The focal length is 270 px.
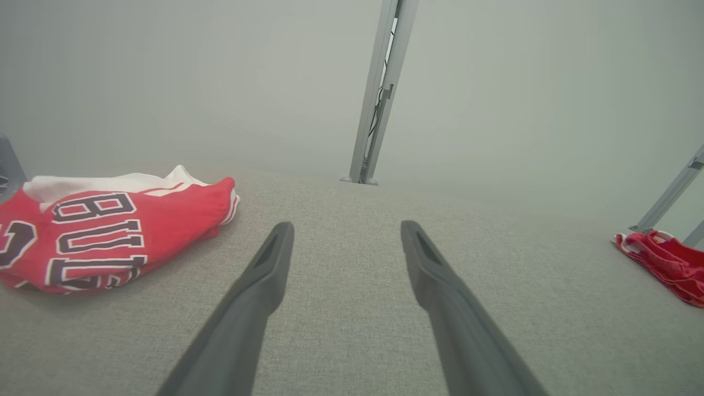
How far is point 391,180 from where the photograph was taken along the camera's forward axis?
798 millimetres

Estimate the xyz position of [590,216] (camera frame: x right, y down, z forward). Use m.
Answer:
(0.771, 0.084, 0.854)

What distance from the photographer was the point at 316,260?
0.916ft

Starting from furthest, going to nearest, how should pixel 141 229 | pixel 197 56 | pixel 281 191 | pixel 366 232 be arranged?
pixel 197 56
pixel 281 191
pixel 366 232
pixel 141 229

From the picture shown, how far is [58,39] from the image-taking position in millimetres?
551

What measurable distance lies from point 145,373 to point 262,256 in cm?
16.6

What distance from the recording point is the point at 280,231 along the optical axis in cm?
9.7

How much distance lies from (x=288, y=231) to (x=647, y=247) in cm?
55.7

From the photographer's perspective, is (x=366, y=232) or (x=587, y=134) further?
(x=587, y=134)

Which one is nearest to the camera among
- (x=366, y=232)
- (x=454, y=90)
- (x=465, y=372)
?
(x=465, y=372)

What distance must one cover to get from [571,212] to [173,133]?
117.7 cm

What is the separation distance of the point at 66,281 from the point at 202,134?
0.576 meters

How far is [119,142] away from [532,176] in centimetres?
112.7

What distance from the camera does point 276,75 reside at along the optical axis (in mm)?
627

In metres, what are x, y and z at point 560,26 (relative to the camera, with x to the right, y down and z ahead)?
(0.478, -0.375, 0.599)

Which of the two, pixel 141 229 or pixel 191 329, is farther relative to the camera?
pixel 141 229

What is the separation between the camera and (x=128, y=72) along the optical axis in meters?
0.600

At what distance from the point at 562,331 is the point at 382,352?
7.27 inches

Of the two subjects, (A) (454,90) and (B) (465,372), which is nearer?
(B) (465,372)

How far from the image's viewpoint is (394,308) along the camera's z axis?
0.245 metres

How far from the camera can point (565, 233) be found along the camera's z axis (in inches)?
17.63

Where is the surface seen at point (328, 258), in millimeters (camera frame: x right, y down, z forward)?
(-23, 71, 285)

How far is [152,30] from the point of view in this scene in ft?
1.840
